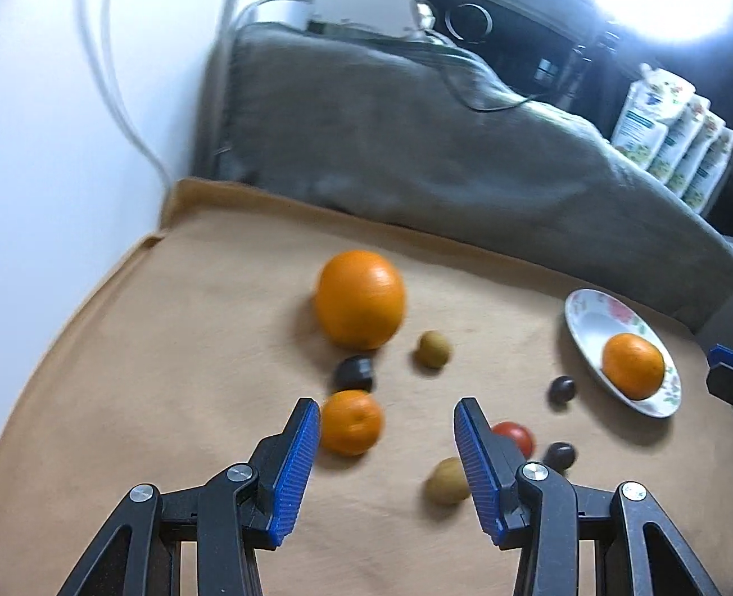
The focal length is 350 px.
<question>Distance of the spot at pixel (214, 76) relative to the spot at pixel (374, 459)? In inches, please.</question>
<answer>14.6 inches</answer>
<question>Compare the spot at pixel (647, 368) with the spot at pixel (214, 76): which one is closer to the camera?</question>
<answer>the spot at pixel (647, 368)</answer>
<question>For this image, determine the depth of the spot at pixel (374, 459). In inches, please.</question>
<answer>7.4 inches</answer>
